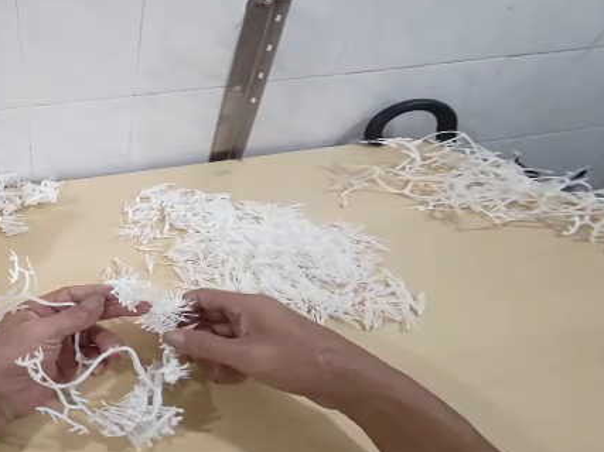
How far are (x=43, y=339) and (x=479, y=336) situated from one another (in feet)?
1.28

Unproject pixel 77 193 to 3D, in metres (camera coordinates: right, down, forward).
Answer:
(-0.259, -0.054, 0.558)

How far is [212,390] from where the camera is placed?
38.9 centimetres

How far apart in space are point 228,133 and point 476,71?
0.40m

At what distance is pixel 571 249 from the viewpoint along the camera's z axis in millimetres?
725

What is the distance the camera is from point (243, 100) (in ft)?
2.23

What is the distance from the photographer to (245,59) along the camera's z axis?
2.080ft

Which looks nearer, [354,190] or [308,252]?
[308,252]

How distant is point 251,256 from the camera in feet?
1.68

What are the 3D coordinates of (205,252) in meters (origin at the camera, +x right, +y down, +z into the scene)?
(-0.089, 0.041, 0.519)

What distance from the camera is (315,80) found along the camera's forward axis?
74.5 cm

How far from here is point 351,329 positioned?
504 millimetres

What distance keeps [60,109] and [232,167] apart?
0.29m

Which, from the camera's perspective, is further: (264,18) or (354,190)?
(354,190)

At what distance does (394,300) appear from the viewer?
0.55m

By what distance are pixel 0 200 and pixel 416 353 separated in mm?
454

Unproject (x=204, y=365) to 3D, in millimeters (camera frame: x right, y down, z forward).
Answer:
(-67, 148, 386)

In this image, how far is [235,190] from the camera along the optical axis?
677 millimetres

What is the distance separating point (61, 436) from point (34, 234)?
0.28m

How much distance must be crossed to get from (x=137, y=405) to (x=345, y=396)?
124 millimetres
